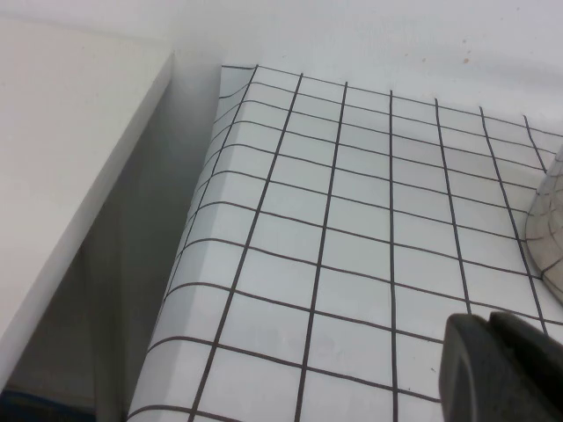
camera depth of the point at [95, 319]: 71.7 cm
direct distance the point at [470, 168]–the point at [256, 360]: 29.9 cm
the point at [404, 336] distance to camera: 32.8 cm
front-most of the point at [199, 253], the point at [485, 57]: The point at [199, 253]
